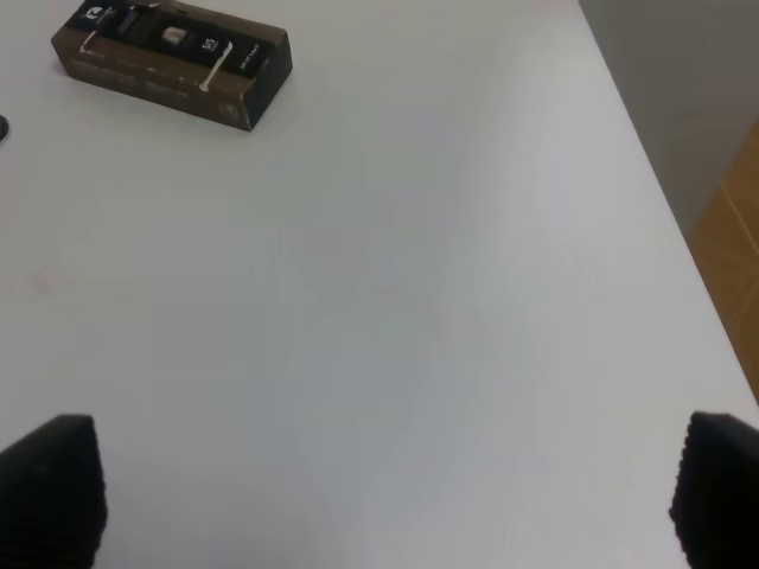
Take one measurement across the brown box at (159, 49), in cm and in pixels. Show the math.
True span ≈ 15.5 cm
Edges: (66, 22), (281, 85)
Span in pixels = √((281 - 66)² + (85 - 22)²) = 224 px
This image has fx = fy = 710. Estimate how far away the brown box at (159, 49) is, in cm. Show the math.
Distance = focal length × true span / span in pixels = 710 × 15.5 / 224 = 49.1 cm
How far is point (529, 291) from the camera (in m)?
0.404
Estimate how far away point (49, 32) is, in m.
0.561
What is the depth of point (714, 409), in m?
0.358
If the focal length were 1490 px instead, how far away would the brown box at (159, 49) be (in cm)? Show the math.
Distance = focal length × true span / span in pixels = 1490 × 15.5 / 224 = 103.1 cm
